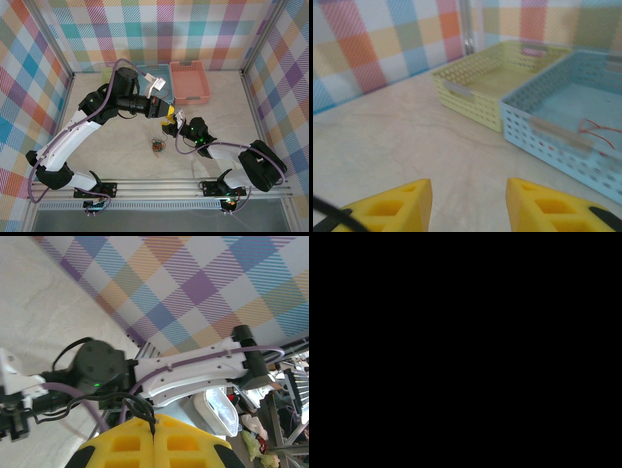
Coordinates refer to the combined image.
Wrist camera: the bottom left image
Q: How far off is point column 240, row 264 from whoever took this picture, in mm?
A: 534 mm.
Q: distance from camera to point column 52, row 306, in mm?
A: 552 mm.
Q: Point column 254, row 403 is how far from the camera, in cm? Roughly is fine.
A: 129 cm.
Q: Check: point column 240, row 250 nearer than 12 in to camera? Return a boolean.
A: False
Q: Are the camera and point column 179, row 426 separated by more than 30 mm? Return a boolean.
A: True
